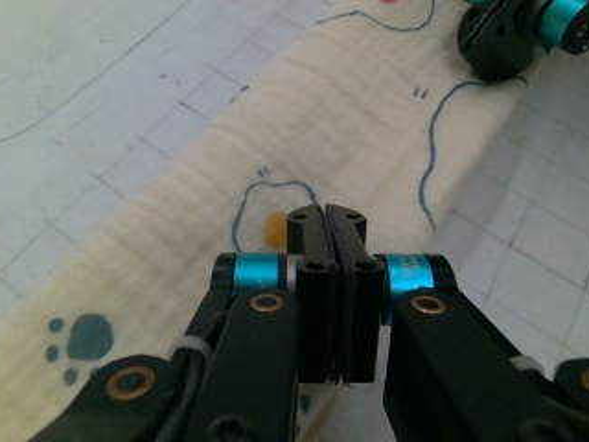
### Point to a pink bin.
I can't spot any pink bin.

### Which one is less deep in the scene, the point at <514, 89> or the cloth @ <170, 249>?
The cloth @ <170, 249> is closer to the camera.

